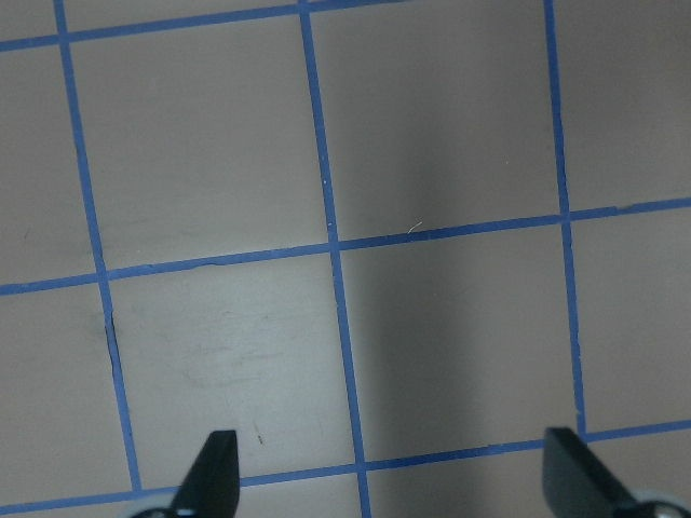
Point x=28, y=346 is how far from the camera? 20.5 inches
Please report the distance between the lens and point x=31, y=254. 20.2 inches
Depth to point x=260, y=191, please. 20.2 inches
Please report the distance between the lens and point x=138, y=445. 21.0 inches
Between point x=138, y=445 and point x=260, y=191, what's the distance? 11.8 inches
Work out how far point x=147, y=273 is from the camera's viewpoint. 20.4 inches
